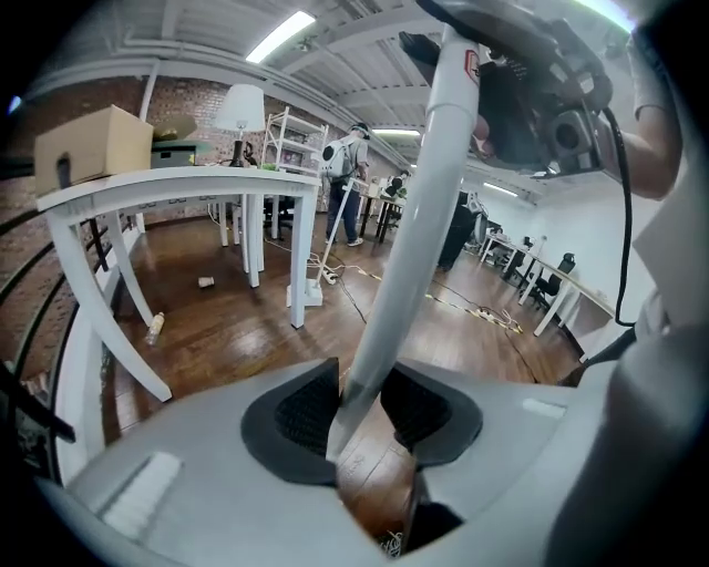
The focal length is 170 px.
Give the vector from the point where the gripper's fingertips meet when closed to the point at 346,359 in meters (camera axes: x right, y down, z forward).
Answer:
(-0.057, 0.358, 0.697)

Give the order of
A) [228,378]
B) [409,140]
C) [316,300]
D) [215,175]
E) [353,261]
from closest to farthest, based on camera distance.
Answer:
[215,175], [228,378], [316,300], [353,261], [409,140]

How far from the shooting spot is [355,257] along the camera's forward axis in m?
2.077

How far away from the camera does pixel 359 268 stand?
5.926ft

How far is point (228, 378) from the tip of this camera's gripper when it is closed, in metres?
0.802

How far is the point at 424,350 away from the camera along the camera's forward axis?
0.961 metres

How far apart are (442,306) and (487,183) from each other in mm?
5823

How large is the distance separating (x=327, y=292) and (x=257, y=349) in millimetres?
664

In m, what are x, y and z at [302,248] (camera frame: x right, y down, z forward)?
(-0.224, -0.131, 0.688)

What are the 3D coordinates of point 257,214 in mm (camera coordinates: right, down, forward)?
(-710, -472, 1066)

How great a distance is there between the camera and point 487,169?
12.957 ft

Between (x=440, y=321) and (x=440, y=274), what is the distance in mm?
1203

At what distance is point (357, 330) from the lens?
1.004 m

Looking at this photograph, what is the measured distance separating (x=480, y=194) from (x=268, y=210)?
6.429 meters

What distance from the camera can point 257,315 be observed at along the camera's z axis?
2.984 feet

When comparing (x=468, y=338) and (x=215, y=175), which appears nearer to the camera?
(x=215, y=175)

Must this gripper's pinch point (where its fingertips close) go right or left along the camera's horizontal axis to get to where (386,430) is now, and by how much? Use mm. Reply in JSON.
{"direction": "right", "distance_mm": 115}

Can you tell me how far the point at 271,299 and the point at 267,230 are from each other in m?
1.626

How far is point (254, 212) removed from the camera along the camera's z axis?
0.881 metres

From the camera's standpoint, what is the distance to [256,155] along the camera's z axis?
2425 mm

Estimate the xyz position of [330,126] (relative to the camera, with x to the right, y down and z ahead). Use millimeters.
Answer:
(-621, -3803, 3277)

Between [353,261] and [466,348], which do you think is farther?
[353,261]

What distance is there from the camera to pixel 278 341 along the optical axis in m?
0.795

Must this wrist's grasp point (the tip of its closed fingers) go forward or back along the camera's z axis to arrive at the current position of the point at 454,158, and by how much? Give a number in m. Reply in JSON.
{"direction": "back", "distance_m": 0.045}

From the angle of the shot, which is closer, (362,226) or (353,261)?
(353,261)

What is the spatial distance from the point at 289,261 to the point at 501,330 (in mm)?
2215

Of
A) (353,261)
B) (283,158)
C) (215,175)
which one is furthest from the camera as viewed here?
(283,158)
